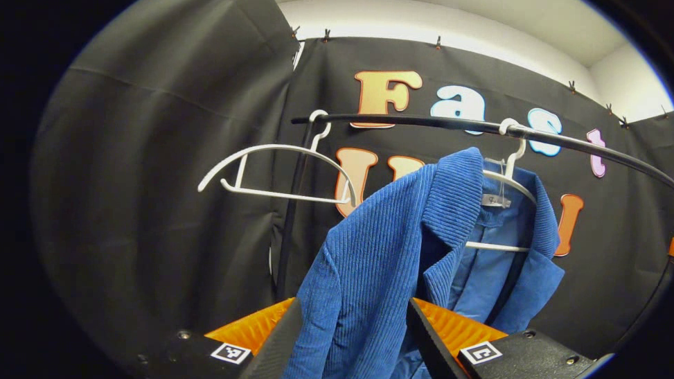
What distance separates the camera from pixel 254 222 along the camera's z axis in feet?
2.77

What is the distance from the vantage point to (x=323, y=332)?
0.17 metres

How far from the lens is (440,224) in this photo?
17.5 centimetres

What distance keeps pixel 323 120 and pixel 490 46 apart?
38.80 inches

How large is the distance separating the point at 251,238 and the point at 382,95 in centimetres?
80.9

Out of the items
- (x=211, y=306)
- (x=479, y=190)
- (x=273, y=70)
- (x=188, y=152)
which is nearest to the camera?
(x=479, y=190)

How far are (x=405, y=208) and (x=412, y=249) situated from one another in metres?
0.04

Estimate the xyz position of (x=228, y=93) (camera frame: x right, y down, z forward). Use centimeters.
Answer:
(-35.9, -35.5, 59.9)

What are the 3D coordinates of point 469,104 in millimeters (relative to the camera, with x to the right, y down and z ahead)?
(480, -366, 656)

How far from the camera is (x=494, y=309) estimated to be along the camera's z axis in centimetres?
23.0

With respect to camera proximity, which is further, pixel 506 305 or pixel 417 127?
pixel 417 127

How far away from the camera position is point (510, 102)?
1.976 feet

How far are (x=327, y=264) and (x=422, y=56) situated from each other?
3.162 ft

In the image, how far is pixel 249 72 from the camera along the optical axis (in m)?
0.65

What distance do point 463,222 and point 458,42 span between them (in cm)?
103.4

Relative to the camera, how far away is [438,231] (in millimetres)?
173

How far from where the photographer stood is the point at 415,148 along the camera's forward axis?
70.9 centimetres

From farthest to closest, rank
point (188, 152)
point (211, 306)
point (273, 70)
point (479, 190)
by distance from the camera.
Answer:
point (273, 70) > point (211, 306) > point (188, 152) > point (479, 190)

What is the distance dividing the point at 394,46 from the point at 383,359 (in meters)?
1.11

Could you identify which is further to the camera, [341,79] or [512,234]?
[341,79]

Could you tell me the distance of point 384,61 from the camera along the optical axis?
0.77 meters

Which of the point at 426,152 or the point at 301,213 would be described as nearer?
the point at 426,152

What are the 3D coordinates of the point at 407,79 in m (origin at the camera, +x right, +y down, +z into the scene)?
(0.262, -0.491, 0.733)
